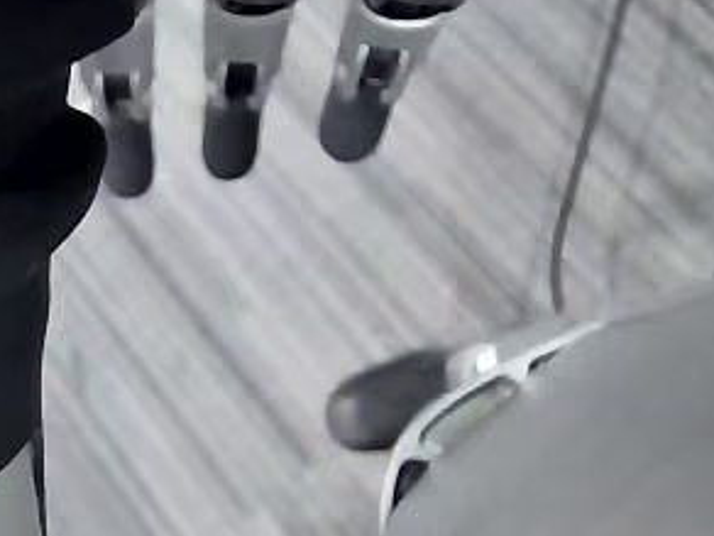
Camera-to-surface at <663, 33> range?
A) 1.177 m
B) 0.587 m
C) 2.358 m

B)

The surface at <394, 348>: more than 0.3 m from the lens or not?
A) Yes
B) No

A)

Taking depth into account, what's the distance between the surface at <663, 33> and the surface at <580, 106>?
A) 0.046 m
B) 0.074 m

B)

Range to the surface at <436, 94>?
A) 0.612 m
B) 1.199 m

A)

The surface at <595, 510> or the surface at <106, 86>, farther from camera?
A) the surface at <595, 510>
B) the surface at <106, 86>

A)

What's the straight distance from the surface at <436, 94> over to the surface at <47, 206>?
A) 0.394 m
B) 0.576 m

B)

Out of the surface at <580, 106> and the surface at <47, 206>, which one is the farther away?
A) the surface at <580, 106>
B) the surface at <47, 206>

A)

